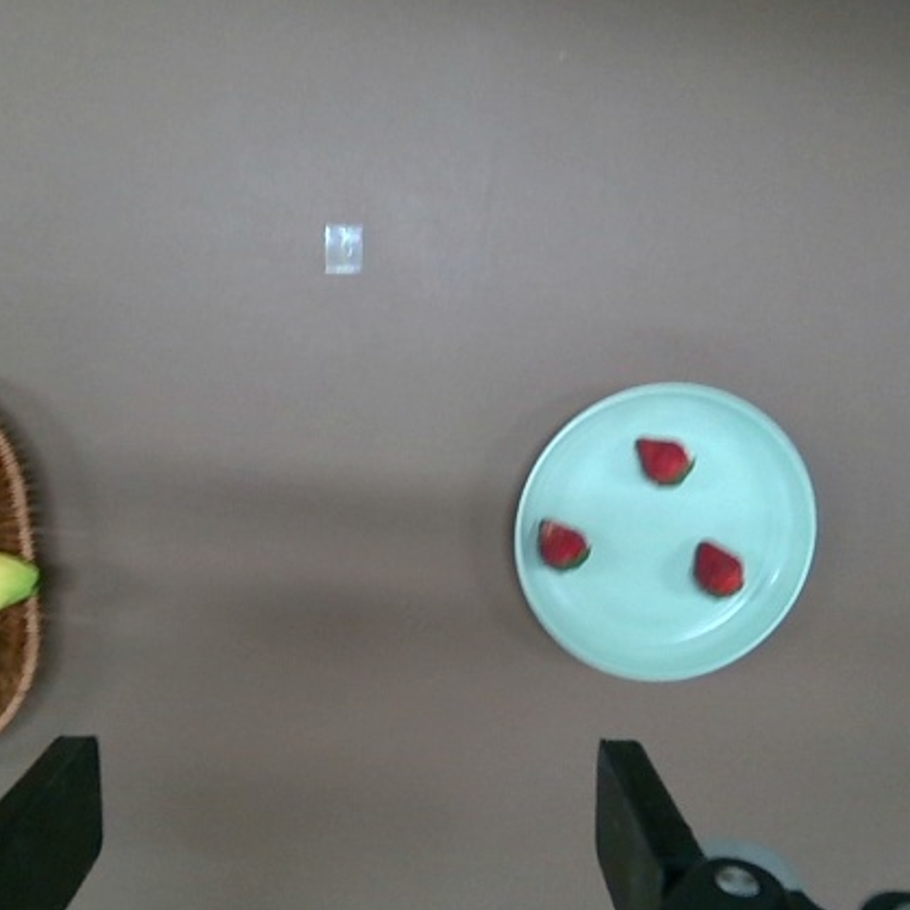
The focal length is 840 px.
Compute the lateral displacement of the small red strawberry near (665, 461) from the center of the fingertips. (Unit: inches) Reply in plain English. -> For the fingers to line up with the small red strawberry near (665, 461), the hand should shift 6.9in right.
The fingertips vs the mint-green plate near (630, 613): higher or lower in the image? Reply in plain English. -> In the image, the fingertips appear lower than the mint-green plate near (630, 613).
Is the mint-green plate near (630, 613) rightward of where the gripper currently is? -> Yes
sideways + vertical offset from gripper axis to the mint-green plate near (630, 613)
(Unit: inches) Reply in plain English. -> The in-plane displacement from the gripper axis to the mint-green plate near (630, 613) amounts to 6.4in right and 3.6in down.
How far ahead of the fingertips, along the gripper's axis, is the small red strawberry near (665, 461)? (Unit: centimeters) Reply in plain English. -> For the fingertips to be even with the small red strawberry near (665, 461), the arm must advance 37.4cm.
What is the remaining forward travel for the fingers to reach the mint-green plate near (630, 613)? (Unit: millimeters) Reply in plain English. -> Only counting the approach direction, the mint-green plate near (630, 613) is forward of the fingertip plane by 399mm.
